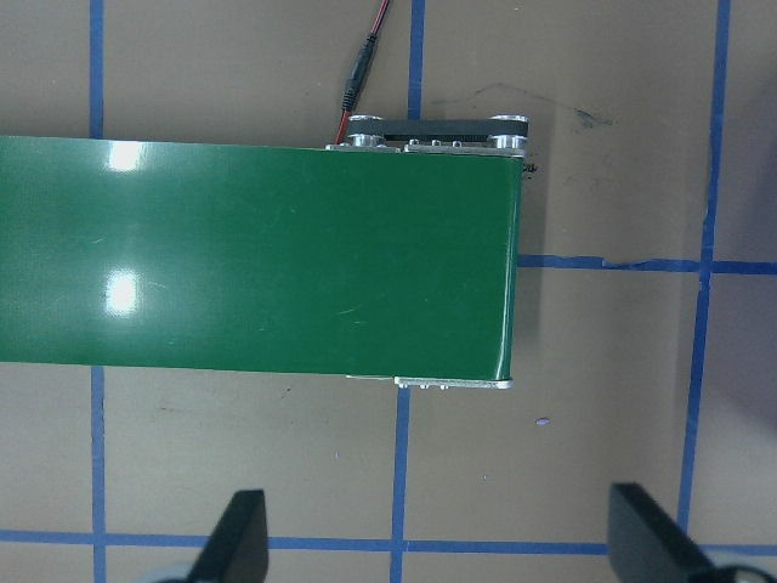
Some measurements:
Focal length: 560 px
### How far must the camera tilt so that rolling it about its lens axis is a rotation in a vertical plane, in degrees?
Approximately 84 deg.

